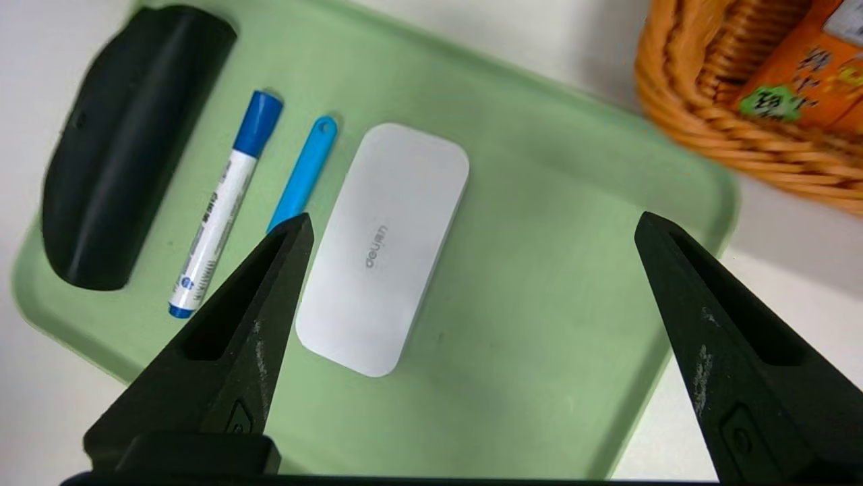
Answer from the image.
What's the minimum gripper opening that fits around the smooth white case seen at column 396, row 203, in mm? ~60 mm
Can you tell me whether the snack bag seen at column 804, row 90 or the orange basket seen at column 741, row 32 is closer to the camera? the snack bag
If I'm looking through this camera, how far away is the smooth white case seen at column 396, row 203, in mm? ~226 mm
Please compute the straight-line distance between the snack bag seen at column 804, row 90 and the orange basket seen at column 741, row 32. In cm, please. ~5.1 cm
